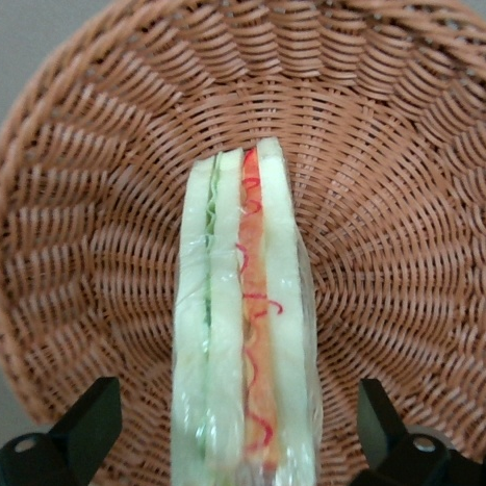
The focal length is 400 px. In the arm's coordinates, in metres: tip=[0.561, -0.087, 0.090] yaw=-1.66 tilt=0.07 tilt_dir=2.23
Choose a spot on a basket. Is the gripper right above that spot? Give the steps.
Basket: pixel (446, 210)
Where the gripper would land: (242, 384)
Gap right in the image ≈ 0.104 m
Gap up in the image ≈ 0.062 m
Image right, in the arm's axes = (cos(yaw), sin(yaw)) = (cos(-1.66), sin(-1.66)) = (-0.089, -0.996)
Image up, in the arm's axes = (-sin(yaw), cos(yaw)) = (0.996, -0.089)
Move = gap right * image right + gap up * image up = 0.104 * (-0.089, -0.996) + 0.062 * (0.996, -0.089) = (0.052, -0.109) m
Goal = tip + move = (0.561, -0.087) + (0.052, -0.109) = (0.613, -0.196) m
Length of the move = sqrt(0.052^2 + (-0.109)^2) = 0.121 m
Lined up (within 0.02 m)? 0.121 >= 0.02, so no
